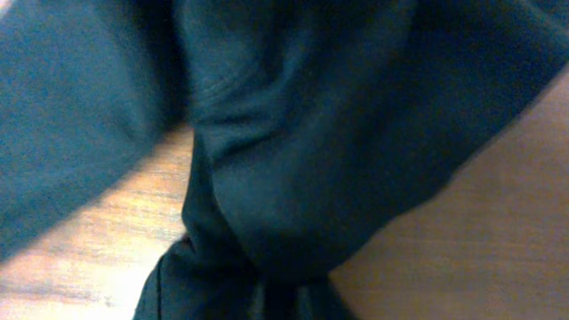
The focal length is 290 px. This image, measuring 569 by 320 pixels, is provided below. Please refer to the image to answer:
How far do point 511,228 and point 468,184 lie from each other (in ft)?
0.07

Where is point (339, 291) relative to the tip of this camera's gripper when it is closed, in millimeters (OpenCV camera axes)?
(20, 10, 2)

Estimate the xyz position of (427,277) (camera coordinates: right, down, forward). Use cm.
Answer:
(4.9, 4.0, 9.7)

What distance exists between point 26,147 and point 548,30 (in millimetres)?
189

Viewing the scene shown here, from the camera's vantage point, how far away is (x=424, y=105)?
10.1cm

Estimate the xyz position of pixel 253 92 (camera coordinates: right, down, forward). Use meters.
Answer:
(-0.010, -0.024, 0.102)

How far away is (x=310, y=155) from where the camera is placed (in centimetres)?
9.7

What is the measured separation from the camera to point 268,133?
0.10 metres

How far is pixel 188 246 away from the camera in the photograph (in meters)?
0.10

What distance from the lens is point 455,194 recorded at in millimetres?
100

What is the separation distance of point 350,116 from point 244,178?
4.2cm

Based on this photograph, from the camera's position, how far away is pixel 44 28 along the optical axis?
0.351 feet

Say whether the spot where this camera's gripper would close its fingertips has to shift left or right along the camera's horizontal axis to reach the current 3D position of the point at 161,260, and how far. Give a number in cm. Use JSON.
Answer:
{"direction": "left", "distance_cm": 4.1}

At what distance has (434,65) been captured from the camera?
0.10m

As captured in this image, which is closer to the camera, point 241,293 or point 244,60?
point 241,293

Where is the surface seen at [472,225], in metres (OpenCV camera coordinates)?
(0.066, 0.023, 0.099)

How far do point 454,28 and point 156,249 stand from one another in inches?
5.20

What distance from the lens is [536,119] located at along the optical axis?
103mm

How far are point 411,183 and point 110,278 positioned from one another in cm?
11.0

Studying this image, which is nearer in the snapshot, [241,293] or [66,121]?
[241,293]

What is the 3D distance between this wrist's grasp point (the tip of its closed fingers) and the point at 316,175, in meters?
0.03

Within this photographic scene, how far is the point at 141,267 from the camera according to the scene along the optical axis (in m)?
0.10

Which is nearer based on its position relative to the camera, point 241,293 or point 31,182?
point 241,293
